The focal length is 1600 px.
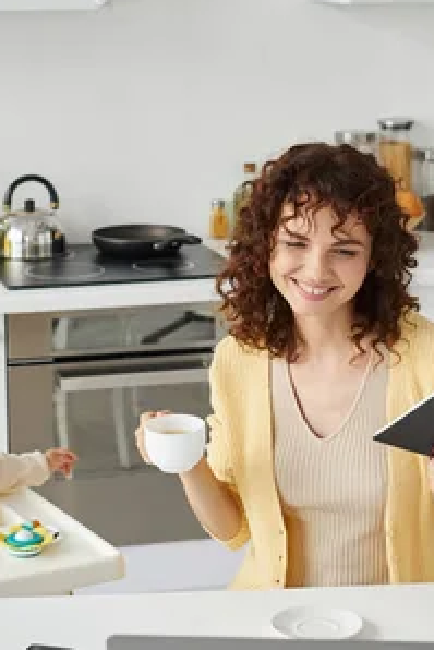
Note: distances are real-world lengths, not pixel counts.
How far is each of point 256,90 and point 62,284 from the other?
3.10 ft

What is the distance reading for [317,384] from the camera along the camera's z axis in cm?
247

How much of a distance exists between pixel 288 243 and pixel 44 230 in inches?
66.9

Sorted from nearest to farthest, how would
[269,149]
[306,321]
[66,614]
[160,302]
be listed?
[66,614] → [306,321] → [160,302] → [269,149]

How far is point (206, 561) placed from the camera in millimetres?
3951

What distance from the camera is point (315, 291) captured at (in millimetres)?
2363

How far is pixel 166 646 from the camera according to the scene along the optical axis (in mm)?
1525

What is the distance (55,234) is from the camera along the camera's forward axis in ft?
13.1

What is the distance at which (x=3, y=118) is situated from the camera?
4150mm

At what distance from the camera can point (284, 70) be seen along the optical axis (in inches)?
171

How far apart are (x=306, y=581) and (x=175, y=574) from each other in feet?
4.98

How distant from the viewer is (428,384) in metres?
2.44

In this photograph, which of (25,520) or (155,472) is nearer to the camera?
(25,520)

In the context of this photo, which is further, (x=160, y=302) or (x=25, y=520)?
(x=160, y=302)

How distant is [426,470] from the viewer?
2.42 m

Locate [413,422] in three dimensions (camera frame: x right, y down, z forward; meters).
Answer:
(0.24, 0.12, 2.00)

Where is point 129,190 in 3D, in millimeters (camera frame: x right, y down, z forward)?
(-233, -358, 4275)

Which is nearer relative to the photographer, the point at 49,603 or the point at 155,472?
the point at 49,603

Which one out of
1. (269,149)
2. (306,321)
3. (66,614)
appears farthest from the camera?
(269,149)

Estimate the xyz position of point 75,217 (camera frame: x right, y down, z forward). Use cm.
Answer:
(-38, -29, 425)

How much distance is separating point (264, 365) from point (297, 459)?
15cm

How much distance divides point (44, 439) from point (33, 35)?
1.10 m

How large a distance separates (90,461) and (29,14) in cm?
119
